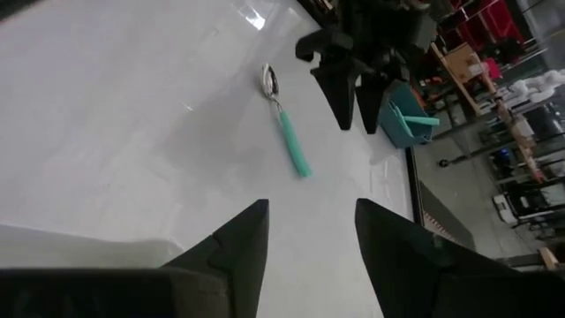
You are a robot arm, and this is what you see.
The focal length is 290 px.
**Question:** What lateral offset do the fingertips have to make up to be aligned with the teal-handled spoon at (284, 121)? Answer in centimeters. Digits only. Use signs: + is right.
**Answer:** -1.0

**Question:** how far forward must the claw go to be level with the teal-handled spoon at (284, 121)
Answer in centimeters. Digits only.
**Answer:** 33.9

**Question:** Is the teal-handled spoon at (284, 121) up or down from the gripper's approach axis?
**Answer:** down

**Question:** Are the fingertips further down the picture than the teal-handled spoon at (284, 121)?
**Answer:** yes

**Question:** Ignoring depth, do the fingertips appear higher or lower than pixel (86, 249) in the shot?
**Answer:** higher

